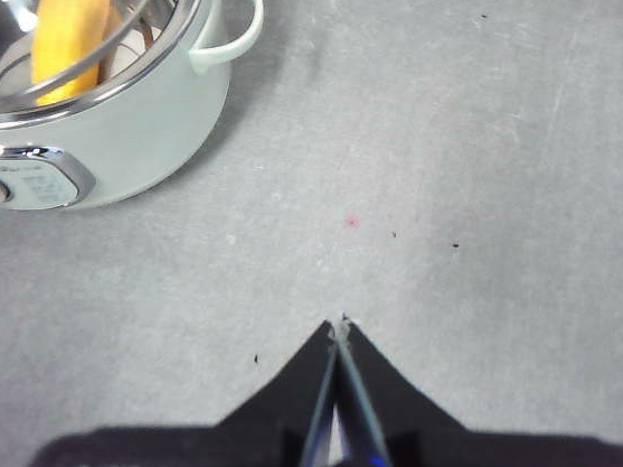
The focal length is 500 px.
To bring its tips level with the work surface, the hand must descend 0.254 metres.
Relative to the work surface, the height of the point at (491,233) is 0.000 metres.
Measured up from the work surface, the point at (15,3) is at 0.045 metres.
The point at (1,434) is 0.000 metres above the work surface.
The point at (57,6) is 0.088 metres above the work surface.
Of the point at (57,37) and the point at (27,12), the point at (27,12) is lower.
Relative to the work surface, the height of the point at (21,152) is 0.116 metres.
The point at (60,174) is 0.095 metres above the work surface.
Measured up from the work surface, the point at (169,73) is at 0.120 metres.
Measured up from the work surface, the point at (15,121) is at 0.136 metres.
